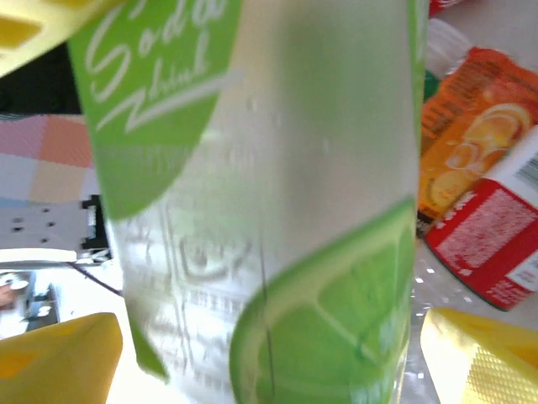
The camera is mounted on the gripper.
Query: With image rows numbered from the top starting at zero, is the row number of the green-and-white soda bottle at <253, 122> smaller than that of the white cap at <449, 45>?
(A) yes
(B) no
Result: (B) no
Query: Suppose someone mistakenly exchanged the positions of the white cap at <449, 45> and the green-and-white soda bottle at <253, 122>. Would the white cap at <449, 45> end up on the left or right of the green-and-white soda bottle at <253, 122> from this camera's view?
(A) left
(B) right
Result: (A) left
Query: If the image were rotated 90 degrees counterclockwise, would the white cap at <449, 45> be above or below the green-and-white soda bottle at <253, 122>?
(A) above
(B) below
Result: (A) above
